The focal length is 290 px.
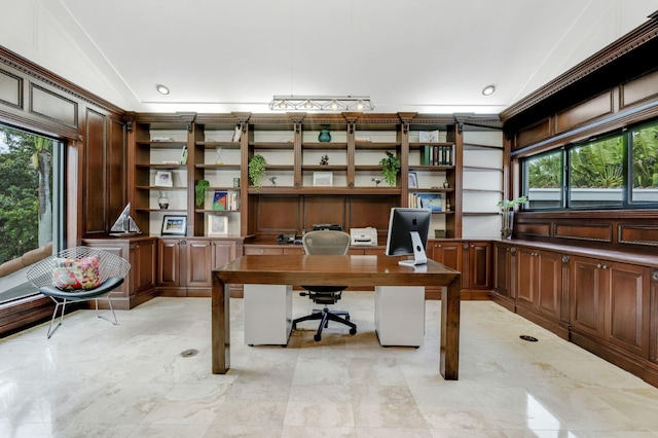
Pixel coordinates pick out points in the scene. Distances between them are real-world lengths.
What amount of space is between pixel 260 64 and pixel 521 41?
309 cm

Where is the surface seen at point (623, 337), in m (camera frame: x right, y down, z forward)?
(2.31, 0.93, 2.29)

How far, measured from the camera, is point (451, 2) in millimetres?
3031

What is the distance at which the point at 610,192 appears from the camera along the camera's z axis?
300cm

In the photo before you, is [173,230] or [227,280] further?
[173,230]

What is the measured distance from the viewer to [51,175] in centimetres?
343

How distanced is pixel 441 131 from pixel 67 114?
16.2 ft

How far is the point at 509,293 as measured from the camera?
3.73m

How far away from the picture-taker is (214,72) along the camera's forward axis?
12.6ft

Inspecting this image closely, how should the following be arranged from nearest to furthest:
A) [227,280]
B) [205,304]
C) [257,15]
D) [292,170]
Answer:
[227,280] < [257,15] < [205,304] < [292,170]

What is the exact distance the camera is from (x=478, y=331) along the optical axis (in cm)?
301

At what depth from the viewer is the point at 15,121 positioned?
281cm

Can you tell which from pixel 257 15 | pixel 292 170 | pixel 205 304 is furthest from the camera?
pixel 292 170

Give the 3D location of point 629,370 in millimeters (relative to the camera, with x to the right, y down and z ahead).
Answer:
(2282, 1151, 2219)

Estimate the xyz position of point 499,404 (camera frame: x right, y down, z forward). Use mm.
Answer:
(1062, 1158, 1824)

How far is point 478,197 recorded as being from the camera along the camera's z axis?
14.9ft

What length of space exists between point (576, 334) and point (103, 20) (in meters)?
5.82

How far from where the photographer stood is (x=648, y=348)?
2.11 metres

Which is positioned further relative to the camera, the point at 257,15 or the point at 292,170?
the point at 292,170

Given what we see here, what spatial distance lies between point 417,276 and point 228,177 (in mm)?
3554

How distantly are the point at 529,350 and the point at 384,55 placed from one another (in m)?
3.51

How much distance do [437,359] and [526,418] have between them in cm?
74

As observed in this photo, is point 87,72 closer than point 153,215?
Yes
